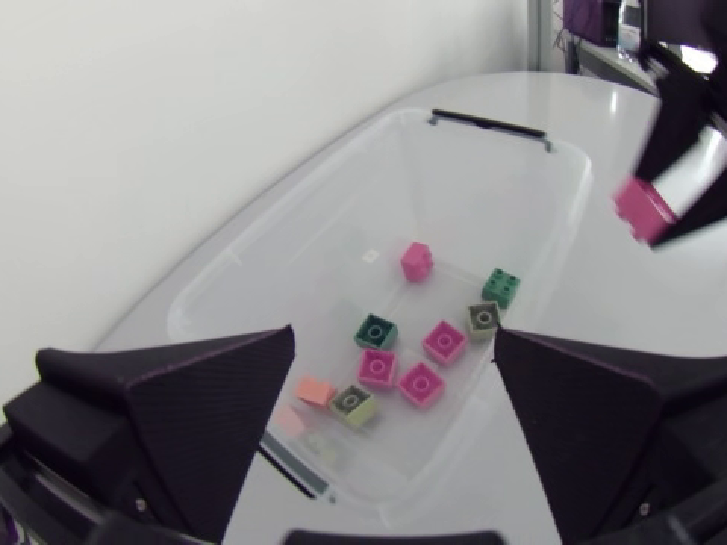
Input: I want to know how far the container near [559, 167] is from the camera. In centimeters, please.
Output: 23.4cm
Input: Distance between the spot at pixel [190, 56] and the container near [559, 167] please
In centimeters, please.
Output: 48.7cm
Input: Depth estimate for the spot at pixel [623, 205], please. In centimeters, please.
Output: 14.4cm
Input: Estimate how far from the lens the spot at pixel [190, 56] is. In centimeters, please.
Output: 37.4cm
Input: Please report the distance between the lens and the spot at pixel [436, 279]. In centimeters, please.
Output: 38.4cm
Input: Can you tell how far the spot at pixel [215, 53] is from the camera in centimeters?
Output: 40.0cm
